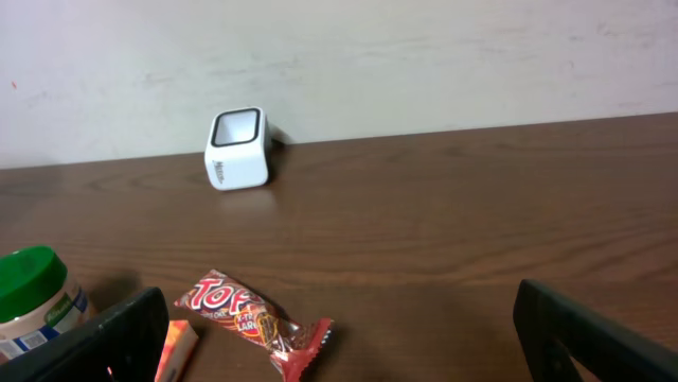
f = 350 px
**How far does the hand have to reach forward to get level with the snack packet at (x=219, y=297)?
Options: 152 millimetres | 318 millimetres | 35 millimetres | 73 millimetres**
152 millimetres

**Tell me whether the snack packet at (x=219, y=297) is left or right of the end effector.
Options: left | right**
left

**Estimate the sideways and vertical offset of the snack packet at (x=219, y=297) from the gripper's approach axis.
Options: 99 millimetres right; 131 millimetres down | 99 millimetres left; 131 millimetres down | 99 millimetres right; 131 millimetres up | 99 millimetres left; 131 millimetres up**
99 millimetres left; 131 millimetres down

